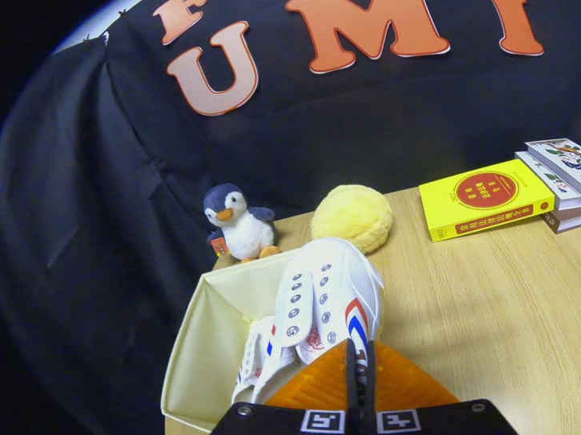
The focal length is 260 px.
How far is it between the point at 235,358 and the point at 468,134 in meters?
0.805

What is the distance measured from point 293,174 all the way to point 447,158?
1.547 feet

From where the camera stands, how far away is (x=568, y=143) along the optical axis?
0.370 metres

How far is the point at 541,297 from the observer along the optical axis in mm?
239

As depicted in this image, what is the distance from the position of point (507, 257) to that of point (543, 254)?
0.243 ft

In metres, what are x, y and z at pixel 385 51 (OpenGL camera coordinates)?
(0.196, 0.490, -0.503)

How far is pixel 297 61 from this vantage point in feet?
1.927

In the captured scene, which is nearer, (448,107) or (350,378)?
(350,378)

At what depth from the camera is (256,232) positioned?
619 mm

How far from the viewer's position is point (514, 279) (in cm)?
29.5

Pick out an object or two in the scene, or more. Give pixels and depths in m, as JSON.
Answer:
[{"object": "table", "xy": [559, 311], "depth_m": 0.200}, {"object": "storage box", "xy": [195, 350], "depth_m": 0.298}]

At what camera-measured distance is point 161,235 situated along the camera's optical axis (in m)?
0.911

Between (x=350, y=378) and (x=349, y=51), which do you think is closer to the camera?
(x=350, y=378)

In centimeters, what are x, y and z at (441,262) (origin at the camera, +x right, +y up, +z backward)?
(26.6, -9.2, -40.3)

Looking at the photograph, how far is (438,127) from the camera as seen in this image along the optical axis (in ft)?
1.925

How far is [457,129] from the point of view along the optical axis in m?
0.568

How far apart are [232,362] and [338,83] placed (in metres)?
0.739

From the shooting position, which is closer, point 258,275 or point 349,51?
point 258,275
